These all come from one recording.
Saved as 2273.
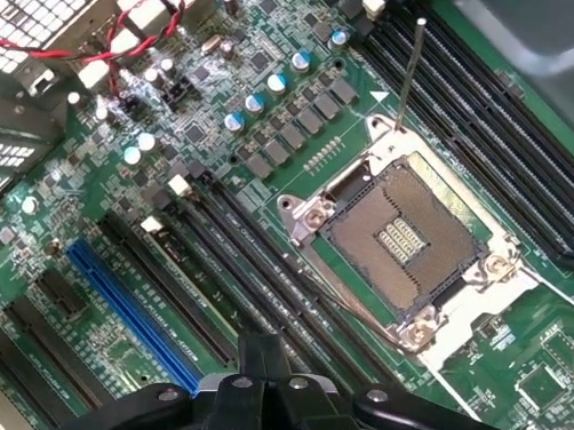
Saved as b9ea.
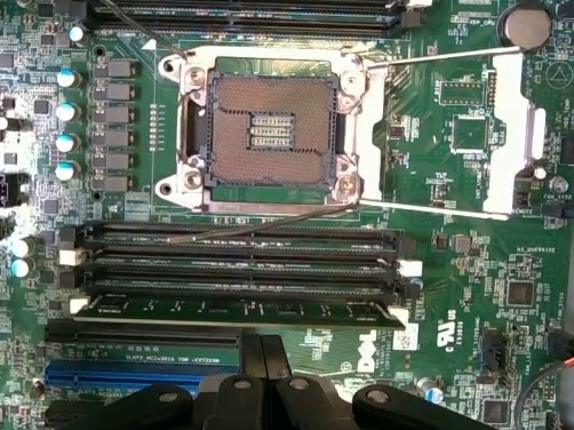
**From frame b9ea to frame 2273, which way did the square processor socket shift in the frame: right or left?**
right

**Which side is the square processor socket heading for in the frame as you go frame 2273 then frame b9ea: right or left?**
left

